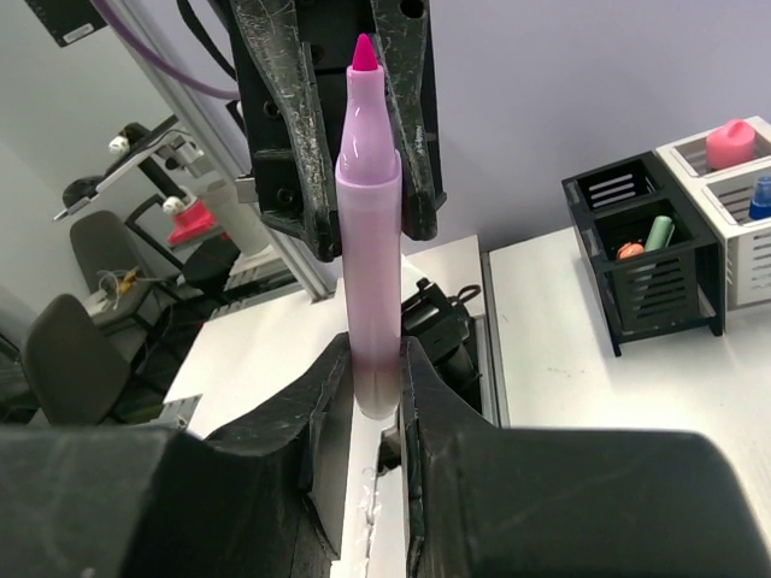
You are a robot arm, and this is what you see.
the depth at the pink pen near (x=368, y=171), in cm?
Somewhere near 9.8cm.
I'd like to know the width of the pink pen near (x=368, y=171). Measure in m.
0.014m
